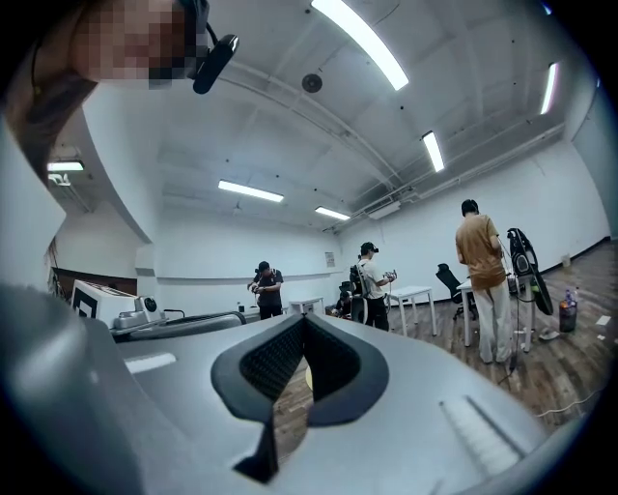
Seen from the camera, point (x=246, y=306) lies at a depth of 2.81 m.
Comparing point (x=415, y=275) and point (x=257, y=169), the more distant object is point (x=415, y=275).
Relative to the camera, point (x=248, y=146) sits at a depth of 1.95 m.
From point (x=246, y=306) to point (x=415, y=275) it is 4.03 m.
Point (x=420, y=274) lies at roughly 3.01 m from the camera.
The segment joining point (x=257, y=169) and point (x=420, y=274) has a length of 4.28 m.
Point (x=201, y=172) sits 2.12 m from the camera.
